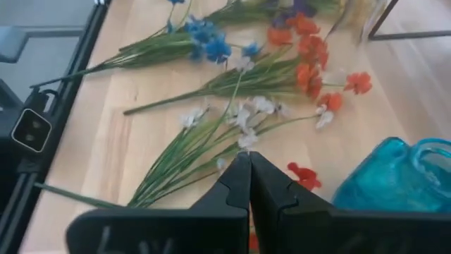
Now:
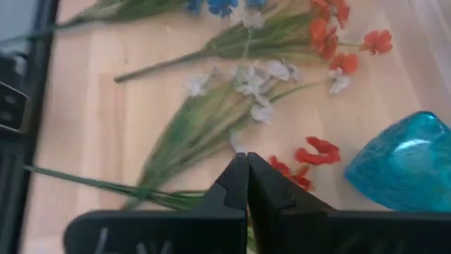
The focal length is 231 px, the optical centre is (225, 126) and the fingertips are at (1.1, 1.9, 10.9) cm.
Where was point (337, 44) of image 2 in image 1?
[321, 85]
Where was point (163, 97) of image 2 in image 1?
[162, 127]
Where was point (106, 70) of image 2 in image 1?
[118, 105]
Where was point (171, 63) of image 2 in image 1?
[172, 100]
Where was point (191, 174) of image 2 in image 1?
[180, 197]
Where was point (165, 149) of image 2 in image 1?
[158, 173]
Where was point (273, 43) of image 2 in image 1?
[263, 84]
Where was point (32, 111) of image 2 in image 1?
[52, 137]
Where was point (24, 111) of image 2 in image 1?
[46, 137]
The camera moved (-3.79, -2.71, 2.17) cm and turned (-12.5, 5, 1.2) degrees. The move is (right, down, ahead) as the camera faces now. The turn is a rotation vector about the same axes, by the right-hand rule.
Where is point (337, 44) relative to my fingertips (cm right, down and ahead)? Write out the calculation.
Same point in image 1: (321, 85)
Lens distortion: small
Without the rotation = (321, 85) rotated by (12.5, -5, -1.2) degrees = (302, 30)
Disparity in x = 302 − 337 = -35 px
Pixels from centre = 302 − 225 = 77 px
Depth = (focal length × move right − pixels from centre × move ahead) / disparity = (231 × (-3.79) − 77 × 2.17) / (-35) = (-875.49 − 167.09) / (-35) = -1042.58 / (-35) = 29.8 cm
Right of the camera ≈ 14.6 cm
Down from the camera ≈ -10.7 cm
Offset = (right, down, depth) − fingertips = (14.6, -10.7, 29.8) − (1.1, 1.9, 10.9) = (13.5, -12.6, 18.9) cm
Between the fingers? no
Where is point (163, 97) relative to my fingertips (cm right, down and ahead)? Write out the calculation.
Same point in image 1: (162, 127)
Lens distortion: small
Without the rotation = (162, 127) rotated by (12.5, -5, -1.2) degrees = (137, 77)
Disparity in x = 137 − 163 = -26 px
Pixels from centre = 137 − 225 = -88 px
Depth = (focal length × move right − pixels from centre × move ahead) / disparity = (231 × (-3.79) − (-88) × 2.17) / (-26) = (-875.49 − (-190.96)) / (-26) = -684.53 / (-26) = 26.3 cm
Right of the camera = (x − centre x) × depth / focal length = (163 − 225) × 26.3 / 231 = -7.1 cm
Down from the camera = (y − centre y) × depth / focal length = (97 − 126) × 26.3 / 231 = -3.3 cm
Offset = (right, down, depth) − fingertips = (-7.1, -3.3, 26.3) − (1.1, 1.9, 10.9) = (-8.2, -5.2, 15.4) cm
Between the fingers? no
